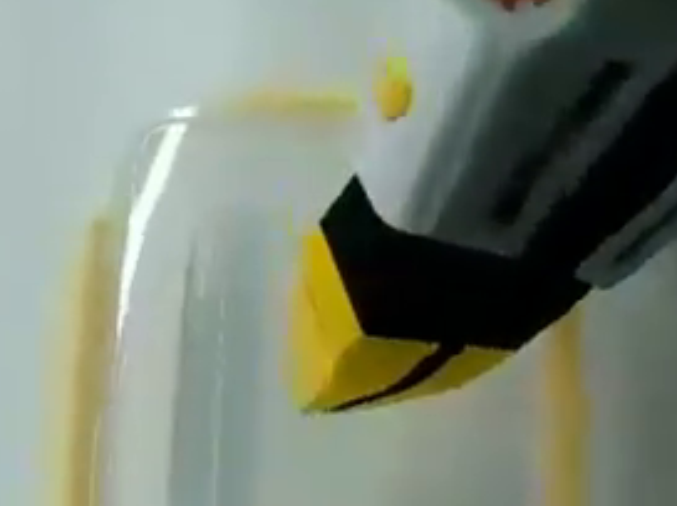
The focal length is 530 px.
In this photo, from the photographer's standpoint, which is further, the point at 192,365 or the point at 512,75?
the point at 192,365

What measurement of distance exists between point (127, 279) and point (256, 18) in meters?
0.164

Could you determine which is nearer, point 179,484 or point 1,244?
point 179,484

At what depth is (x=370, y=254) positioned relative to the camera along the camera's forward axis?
0.077m

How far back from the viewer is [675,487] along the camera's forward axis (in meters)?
0.191

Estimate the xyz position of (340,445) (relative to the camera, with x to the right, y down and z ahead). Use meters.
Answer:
(0.002, 0.076, 0.198)

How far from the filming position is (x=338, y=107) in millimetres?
254

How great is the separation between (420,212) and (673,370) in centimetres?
21.9

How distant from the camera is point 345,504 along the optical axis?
19.0cm

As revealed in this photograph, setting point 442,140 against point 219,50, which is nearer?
point 442,140

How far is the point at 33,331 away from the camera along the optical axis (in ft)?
0.689

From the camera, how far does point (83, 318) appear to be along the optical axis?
0.699 feet

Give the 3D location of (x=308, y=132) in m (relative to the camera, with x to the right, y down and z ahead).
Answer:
(-0.014, -0.058, 0.248)

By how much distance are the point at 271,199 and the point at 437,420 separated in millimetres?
120

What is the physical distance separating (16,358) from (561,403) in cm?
24.6

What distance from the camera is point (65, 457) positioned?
0.626ft

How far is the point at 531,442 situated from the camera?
19.9 cm

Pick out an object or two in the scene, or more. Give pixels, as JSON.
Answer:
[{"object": "clear storage box", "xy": [214, 350]}]
